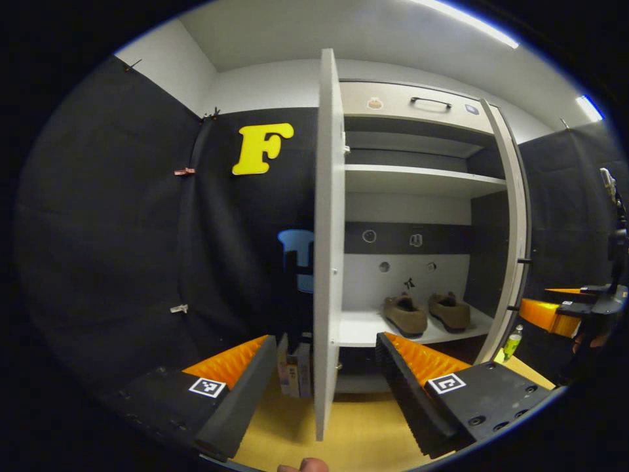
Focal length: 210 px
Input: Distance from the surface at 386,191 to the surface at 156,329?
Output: Approximately 108.3 cm.
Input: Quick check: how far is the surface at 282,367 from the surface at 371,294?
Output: Approximately 42.8 cm.
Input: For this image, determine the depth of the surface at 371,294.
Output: Approximately 70.6 cm.
